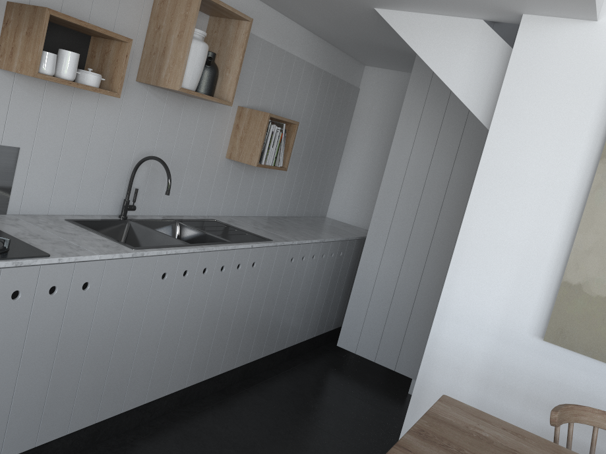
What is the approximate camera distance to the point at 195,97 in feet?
10.5

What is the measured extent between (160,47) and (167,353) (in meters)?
1.50

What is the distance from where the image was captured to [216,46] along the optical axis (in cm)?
317

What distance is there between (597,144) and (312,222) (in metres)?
2.54

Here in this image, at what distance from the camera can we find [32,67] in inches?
82.3

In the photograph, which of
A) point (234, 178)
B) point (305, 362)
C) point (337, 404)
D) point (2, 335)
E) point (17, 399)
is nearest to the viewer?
point (2, 335)

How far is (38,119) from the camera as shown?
8.04ft

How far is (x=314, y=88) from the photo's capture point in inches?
176

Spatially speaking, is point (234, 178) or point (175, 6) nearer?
point (175, 6)

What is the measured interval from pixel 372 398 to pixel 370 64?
280 cm

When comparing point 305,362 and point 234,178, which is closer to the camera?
point 234,178

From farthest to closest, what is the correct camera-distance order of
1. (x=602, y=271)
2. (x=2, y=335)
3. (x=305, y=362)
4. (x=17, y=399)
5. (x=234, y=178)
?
1. (x=305, y=362)
2. (x=234, y=178)
3. (x=602, y=271)
4. (x=17, y=399)
5. (x=2, y=335)

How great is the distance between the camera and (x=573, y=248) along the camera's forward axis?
2.50 meters

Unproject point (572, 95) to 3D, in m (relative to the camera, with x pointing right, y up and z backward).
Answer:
(1.15, 0.56, -2.54)

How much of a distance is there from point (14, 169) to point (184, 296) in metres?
0.96

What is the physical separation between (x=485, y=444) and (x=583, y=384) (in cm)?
127

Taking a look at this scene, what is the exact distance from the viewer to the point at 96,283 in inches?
88.8

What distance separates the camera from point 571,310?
98.8 inches

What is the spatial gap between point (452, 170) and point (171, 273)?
2162 millimetres

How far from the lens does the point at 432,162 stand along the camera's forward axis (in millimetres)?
4037

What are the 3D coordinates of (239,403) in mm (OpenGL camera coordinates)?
(-354, -990, -3308)

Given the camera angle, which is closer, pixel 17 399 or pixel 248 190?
pixel 17 399

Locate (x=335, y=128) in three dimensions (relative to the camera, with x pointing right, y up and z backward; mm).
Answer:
(280, 852, -5002)
